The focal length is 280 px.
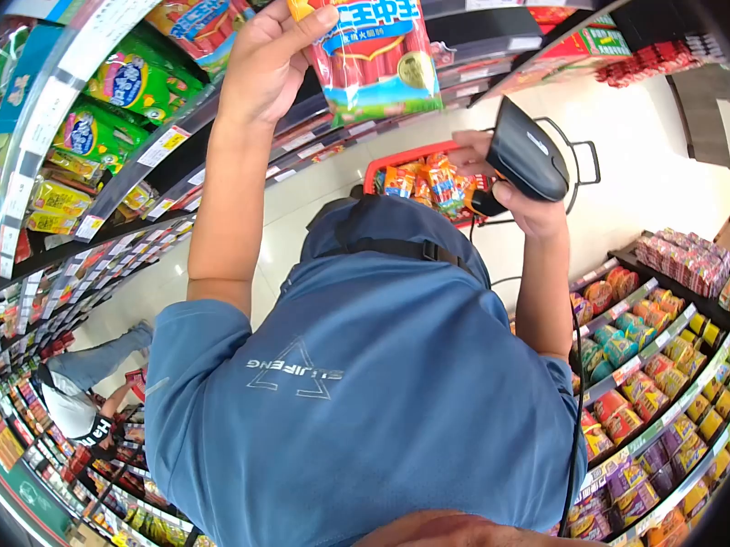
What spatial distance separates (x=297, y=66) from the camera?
0.195 meters

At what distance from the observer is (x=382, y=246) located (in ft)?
1.119

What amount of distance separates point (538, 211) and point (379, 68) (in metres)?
0.186

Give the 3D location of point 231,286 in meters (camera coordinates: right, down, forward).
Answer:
(-0.165, 0.017, 0.320)

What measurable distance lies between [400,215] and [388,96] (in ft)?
0.687

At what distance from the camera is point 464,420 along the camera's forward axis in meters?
0.179

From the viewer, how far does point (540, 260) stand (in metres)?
0.288

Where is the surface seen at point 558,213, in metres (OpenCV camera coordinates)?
(0.192, -0.057, 0.223)

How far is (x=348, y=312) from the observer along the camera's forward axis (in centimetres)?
24.1

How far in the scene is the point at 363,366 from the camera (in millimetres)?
203

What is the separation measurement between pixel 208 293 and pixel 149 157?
0.856 feet

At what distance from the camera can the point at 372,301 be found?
25.8 centimetres

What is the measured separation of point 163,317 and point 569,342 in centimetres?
51.3

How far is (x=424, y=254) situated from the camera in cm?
32.7

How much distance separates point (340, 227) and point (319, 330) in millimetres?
202

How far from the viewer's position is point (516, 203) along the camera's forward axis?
221mm

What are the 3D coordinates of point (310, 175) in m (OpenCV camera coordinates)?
(-0.244, -0.437, 1.187)
